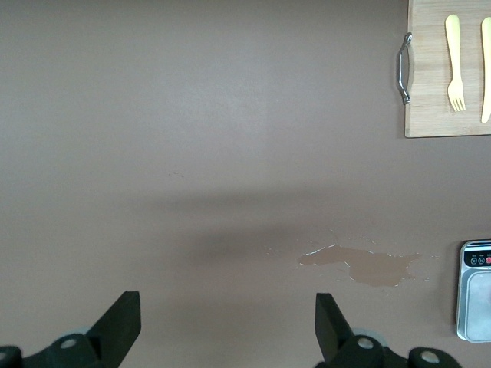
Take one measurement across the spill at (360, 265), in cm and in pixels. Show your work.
Physical size: about 21.8 cm
Edges: (298, 258), (407, 271)
Apparent size = sqrt((407 - 298)^2 + (271 - 258)^2) = 110 px
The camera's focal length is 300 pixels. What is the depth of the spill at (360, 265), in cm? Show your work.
Distance = focal length * physical size / apparent size = 300 * 21.8 / 110 = 59.5 cm
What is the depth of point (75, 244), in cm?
54.6
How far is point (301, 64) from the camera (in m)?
0.512
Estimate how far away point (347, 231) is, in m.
0.561
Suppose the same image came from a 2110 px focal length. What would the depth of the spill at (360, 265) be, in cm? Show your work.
Distance = focal length * physical size / apparent size = 2110 * 21.8 / 110 = 418.2 cm
